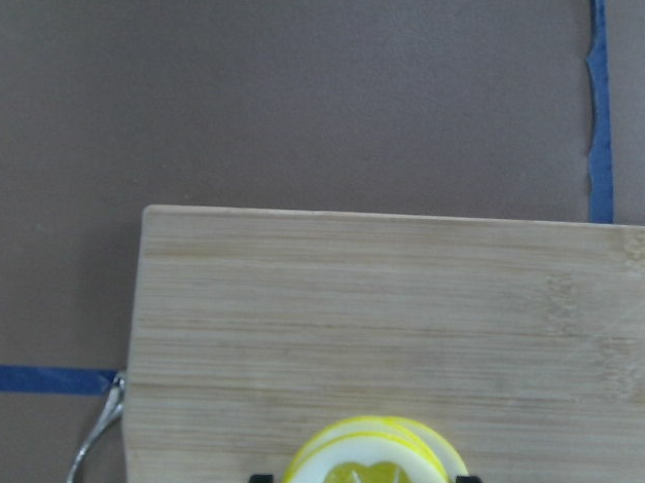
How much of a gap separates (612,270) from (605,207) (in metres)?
0.033

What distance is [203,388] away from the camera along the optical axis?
0.175m

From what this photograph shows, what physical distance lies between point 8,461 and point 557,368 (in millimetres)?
215

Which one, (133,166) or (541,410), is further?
(133,166)

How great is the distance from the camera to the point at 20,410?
0.189 metres

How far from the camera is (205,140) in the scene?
203 millimetres

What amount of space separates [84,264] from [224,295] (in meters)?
0.064

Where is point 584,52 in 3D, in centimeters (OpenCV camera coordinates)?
(11.7, -8.4, 21.0)

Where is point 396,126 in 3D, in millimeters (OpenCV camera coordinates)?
(32, -49, 205)

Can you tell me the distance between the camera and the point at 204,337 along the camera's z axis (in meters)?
0.177

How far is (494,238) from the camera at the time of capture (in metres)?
0.183

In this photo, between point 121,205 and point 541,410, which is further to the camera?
point 121,205

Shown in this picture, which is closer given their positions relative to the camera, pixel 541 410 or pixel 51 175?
pixel 541 410

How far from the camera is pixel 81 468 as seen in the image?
0.610ft

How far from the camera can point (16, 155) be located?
7.93 inches

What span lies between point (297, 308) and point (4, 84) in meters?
0.161

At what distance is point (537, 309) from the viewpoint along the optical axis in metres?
0.181

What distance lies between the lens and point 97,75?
0.207 m

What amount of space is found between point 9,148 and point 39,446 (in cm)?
12.3

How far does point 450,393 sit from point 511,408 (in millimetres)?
24

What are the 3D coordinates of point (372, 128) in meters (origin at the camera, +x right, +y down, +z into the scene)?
(0.022, -0.049, 0.205)
